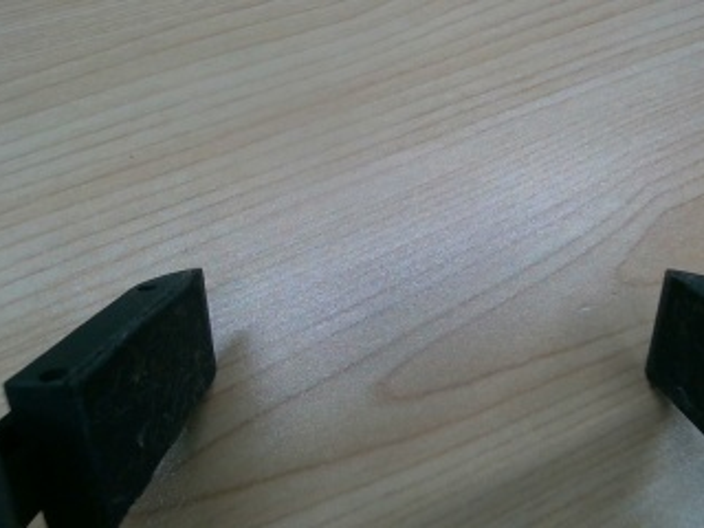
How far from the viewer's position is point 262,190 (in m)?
0.12

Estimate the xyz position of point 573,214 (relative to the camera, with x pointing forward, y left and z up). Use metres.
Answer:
(0.114, -0.054, 0.012)

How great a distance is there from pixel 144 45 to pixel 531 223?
0.12m

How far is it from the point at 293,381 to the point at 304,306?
0.02 meters

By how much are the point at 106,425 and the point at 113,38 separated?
0.13 metres

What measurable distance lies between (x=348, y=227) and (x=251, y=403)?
45 mm

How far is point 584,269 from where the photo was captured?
0.11m

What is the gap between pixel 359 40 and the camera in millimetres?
144

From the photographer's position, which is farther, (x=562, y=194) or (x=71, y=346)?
(x=562, y=194)

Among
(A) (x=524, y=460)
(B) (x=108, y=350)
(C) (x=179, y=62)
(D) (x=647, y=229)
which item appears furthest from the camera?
(C) (x=179, y=62)

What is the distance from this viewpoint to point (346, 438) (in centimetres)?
9.5

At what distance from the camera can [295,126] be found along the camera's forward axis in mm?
131

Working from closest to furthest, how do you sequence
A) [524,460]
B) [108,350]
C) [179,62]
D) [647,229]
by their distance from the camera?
[108,350], [524,460], [647,229], [179,62]

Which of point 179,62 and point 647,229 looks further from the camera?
point 179,62

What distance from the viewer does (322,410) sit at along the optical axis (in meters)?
0.10

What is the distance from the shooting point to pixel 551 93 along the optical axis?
0.13 meters

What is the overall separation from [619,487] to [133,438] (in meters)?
0.09

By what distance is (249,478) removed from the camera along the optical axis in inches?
3.65

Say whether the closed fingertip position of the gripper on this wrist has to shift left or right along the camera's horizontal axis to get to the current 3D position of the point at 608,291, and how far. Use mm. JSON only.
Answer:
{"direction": "right", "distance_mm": 41}

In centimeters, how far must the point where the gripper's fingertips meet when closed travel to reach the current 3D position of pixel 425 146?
4.1

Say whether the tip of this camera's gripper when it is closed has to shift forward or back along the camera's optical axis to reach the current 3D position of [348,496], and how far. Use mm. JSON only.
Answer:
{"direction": "back", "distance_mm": 22}

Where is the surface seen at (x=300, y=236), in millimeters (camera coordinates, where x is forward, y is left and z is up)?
(115, 12, 7)

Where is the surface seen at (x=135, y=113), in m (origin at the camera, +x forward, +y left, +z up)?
(0.135, 0.060, 0.042)

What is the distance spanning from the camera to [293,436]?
0.10 m

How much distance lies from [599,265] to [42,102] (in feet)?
0.51

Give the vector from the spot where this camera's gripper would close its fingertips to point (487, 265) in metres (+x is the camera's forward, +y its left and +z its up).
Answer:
(-0.003, -0.014, 0.007)

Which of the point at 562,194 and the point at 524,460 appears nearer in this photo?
the point at 524,460
